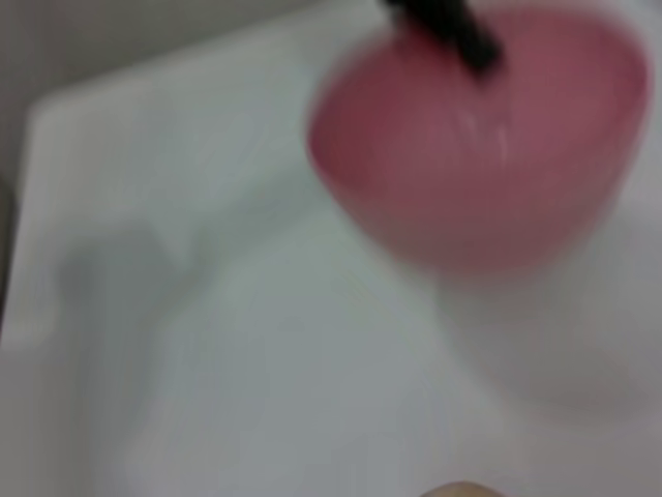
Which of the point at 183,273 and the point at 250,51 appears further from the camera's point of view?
the point at 250,51

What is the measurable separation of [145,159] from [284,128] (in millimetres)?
137

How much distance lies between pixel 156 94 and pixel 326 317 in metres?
0.408

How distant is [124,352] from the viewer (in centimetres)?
42.4

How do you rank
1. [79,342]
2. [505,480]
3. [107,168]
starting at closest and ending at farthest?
[505,480] < [79,342] < [107,168]

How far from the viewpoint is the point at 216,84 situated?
0.691m

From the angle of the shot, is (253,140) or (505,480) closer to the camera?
(505,480)

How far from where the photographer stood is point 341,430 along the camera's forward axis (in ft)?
1.157

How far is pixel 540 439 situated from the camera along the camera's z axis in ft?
1.070

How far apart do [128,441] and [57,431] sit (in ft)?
0.165

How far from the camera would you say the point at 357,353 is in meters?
0.388

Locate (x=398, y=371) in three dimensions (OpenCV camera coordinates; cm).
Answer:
(3.6, 7.2, 37.2)

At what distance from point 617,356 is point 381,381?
0.133 meters

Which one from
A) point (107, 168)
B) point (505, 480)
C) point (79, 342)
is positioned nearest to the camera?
point (505, 480)

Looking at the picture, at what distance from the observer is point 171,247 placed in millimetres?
496

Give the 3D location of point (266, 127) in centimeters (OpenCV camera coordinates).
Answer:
(-6.9, -11.7, 60.2)

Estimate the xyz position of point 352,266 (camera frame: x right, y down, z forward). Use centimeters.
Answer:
(1.0, 1.2, 44.4)

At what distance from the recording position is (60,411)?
0.398 meters

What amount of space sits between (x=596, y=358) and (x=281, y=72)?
1.507 ft

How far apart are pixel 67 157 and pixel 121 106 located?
9.8 centimetres

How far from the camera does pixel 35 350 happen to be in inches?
17.34

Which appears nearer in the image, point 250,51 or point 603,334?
point 603,334

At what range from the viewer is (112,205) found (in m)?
0.556
